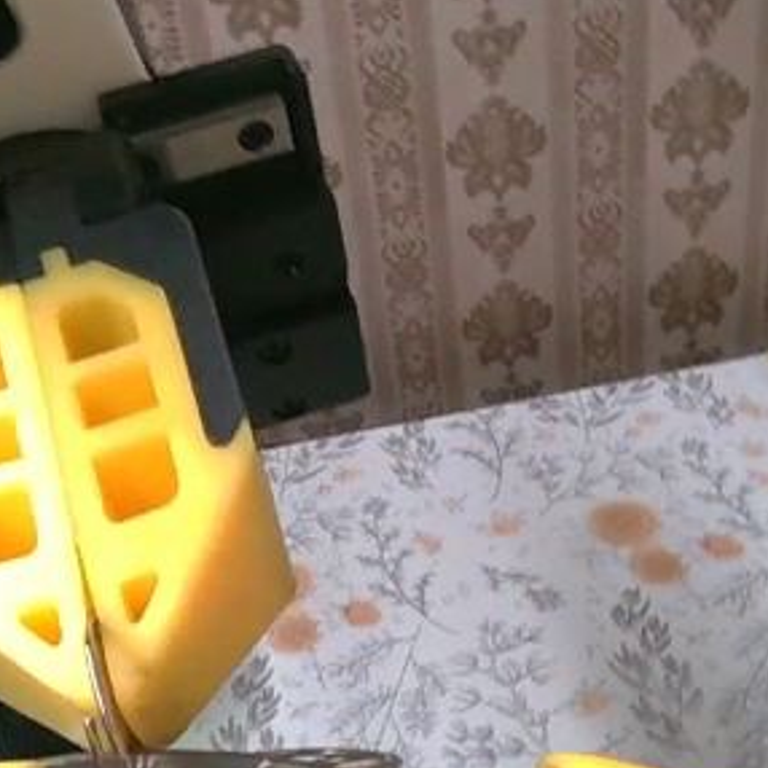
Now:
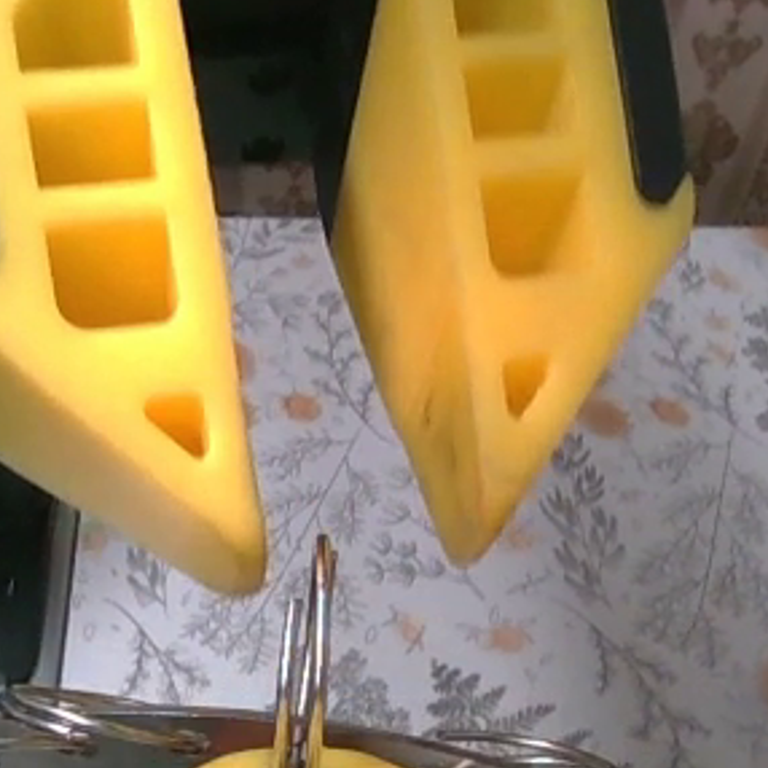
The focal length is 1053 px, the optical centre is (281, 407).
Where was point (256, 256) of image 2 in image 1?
[299, 479]
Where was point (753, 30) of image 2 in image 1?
[718, 176]
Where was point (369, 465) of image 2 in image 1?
[433, 657]
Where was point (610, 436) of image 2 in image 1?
[667, 582]
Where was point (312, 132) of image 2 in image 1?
moved
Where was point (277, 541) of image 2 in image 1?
[356, 748]
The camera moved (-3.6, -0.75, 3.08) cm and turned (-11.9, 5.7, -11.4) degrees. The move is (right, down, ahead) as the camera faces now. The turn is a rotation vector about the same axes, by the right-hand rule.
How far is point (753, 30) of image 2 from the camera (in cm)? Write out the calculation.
In image 1: (718, 176)
Lens distortion: small
Corrected for the turn = (718, 176) rotated by (11.9, -5.7, 11.4) degrees = (681, 34)
Parallax in x = 681 − 753 = -72 px
Pixels from centre = 681 − 281 = 400 px
Depth = (focal length × move right − pixels from centre × move ahead) / parallax = (1053 × (-3.6) − 400 × 3.08) / (-72) = (-3790.8 − 1232) / (-72) = -5022.8 / (-72) = 69.8 cm
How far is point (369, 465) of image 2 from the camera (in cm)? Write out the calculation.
In image 1: (433, 657)
Lens distortion: small
Corrected for the turn = (433, 657) rotated by (11.9, -5.7, 11.4) degrees = (296, 448)
Parallax in x = 296 − 369 = -73 px
Pixels from centre = 296 − 281 = 15 px
Depth = (focal length × move right − pixels from centre × move ahead) / parallax = (1053 × (-3.6) − 15 × 3.08) / (-73) = (-3790.8 − 46.2) / (-73) = -3837 / (-73) = 52.6 cm
